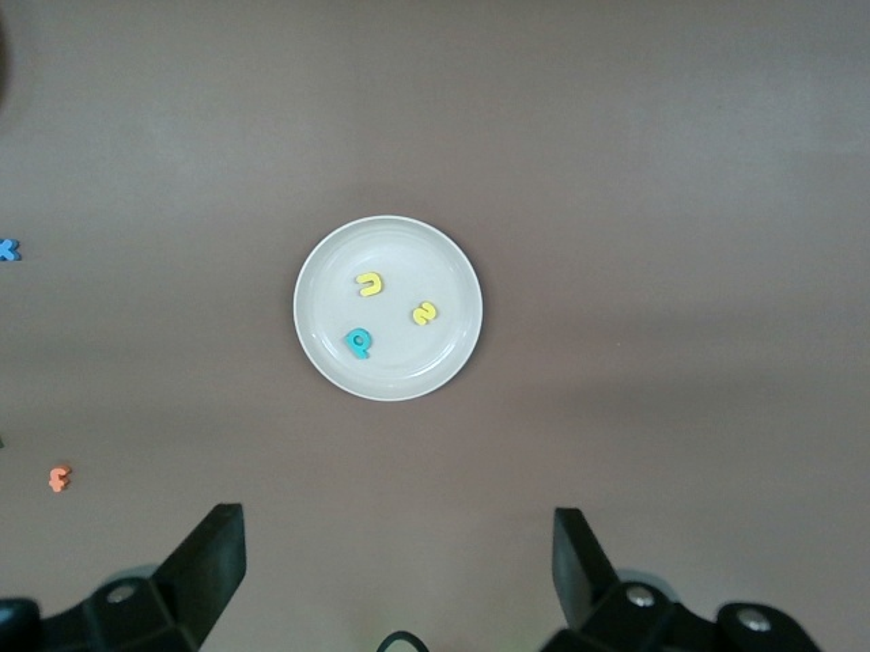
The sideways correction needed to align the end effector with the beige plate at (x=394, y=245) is 31 millimeters to the left.
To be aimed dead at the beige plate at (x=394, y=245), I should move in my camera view up.
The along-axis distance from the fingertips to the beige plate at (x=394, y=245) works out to 408 millimeters.
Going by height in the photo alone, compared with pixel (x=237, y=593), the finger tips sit higher.
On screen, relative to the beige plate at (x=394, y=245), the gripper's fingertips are lower.
